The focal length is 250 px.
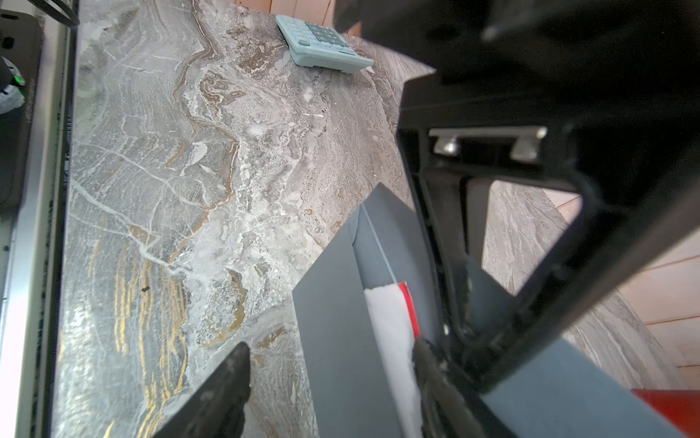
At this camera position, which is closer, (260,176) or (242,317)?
(242,317)

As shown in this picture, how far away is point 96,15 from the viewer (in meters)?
0.270

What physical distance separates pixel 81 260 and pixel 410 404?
0.216 meters

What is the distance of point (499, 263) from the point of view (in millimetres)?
337

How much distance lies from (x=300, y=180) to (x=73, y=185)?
0.181 m

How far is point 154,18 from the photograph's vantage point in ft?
0.999

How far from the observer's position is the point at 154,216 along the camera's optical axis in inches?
7.69

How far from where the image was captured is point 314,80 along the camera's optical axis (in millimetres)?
376

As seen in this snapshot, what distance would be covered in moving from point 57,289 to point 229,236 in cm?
10.5

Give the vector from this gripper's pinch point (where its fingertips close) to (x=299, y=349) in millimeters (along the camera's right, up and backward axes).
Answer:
(-29, -45, -94)

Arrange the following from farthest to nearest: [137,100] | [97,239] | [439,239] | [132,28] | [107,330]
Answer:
[132,28], [137,100], [97,239], [107,330], [439,239]

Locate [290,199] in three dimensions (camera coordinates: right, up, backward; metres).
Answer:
(-0.048, 0.016, -0.254)

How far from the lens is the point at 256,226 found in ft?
0.738

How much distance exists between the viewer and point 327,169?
296 mm

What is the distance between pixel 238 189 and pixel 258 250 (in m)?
0.061

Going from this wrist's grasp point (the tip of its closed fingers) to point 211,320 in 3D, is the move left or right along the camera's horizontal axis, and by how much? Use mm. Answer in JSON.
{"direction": "left", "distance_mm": 91}

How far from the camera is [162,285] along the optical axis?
17.6 cm

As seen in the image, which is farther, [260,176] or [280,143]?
[280,143]

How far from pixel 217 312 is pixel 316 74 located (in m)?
0.348

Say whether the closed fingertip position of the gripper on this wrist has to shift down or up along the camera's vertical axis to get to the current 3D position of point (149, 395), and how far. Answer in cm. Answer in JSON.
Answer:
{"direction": "down", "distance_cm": 5.0}

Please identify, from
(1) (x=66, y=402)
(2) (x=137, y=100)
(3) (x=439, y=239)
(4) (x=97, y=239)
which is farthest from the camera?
(2) (x=137, y=100)

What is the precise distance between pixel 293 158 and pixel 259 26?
0.253 meters

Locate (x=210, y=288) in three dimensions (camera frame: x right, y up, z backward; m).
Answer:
(-0.096, -0.051, -0.186)

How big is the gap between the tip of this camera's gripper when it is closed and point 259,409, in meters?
0.110

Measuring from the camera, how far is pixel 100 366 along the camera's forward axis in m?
0.145

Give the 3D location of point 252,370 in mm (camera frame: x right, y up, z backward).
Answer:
(-59, -101, -172)
